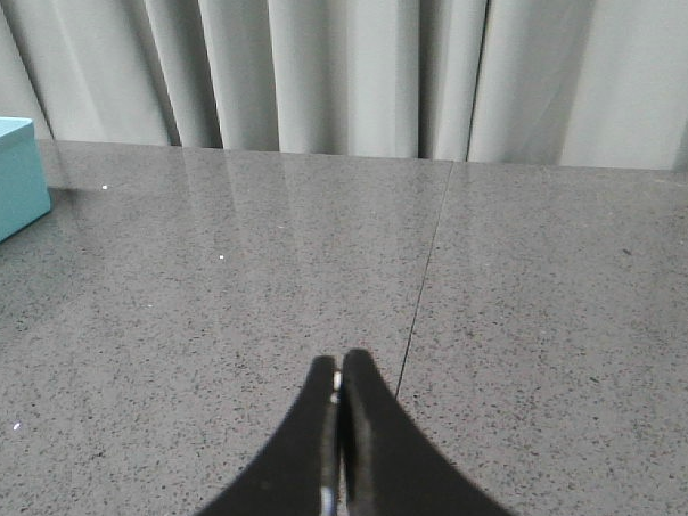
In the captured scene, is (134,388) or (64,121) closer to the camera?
(134,388)

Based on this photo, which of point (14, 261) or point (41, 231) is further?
point (41, 231)

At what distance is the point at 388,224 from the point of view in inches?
21.96

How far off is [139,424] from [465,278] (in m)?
0.272

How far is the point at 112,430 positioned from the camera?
0.354m

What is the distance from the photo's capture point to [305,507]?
0.213 ft

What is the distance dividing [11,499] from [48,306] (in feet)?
0.615

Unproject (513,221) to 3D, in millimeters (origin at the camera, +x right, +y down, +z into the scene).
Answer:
(165, -36, 550)

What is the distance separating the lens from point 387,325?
0.427 m

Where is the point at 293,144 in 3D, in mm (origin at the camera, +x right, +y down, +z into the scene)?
(-67, -151, 741)

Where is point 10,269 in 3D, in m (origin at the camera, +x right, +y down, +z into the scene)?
(-0.308, 0.010, 0.519)

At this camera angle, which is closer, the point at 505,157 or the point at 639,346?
the point at 639,346

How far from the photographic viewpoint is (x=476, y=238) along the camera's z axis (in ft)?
1.729

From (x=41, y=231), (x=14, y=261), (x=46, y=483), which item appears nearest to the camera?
(x=46, y=483)

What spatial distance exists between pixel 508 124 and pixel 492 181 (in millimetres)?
81

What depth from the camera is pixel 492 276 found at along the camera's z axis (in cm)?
47.4

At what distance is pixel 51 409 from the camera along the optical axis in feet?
1.219

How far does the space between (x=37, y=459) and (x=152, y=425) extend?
67 millimetres

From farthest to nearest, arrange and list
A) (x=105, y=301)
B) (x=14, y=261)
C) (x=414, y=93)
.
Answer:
(x=414, y=93), (x=14, y=261), (x=105, y=301)

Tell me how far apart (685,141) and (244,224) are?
48.6 centimetres

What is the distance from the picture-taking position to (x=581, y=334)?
1.341ft

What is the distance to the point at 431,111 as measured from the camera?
0.678 m

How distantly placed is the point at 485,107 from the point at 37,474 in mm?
555
